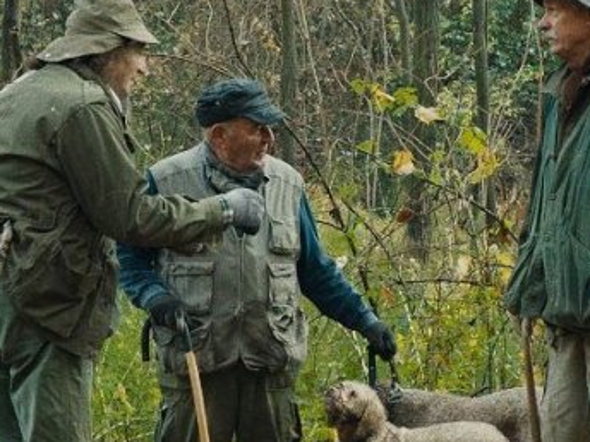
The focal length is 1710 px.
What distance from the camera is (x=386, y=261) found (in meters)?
10.8

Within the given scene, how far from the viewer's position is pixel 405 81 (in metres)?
15.1

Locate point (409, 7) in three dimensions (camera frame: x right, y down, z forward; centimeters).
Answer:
(167, -313, 2501)

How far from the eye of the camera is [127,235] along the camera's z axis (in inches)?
248

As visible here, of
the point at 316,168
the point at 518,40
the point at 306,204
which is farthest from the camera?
the point at 518,40

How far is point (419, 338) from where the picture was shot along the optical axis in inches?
398

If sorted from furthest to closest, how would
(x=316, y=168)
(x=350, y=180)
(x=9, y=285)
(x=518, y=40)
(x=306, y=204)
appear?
(x=518, y=40) → (x=350, y=180) → (x=316, y=168) → (x=306, y=204) → (x=9, y=285)

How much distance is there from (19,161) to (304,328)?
190 centimetres

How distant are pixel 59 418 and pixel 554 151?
234 centimetres

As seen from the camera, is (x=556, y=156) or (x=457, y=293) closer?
(x=556, y=156)

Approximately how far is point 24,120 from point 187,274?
4.69 feet

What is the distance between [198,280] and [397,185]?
243 inches

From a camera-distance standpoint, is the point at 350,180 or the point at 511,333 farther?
the point at 350,180

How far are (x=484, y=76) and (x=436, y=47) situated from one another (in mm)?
531

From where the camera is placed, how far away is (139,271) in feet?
24.3

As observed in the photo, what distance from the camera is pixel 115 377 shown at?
419 inches

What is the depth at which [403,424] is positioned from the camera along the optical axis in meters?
8.49

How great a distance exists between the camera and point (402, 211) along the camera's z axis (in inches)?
367

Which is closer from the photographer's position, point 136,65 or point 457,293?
point 136,65

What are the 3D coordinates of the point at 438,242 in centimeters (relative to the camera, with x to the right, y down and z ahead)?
(94, 14, 1116)

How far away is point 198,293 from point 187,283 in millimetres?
65

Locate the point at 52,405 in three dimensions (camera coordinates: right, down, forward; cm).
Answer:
(-90, 68, 632)

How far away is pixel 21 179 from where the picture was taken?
625 cm
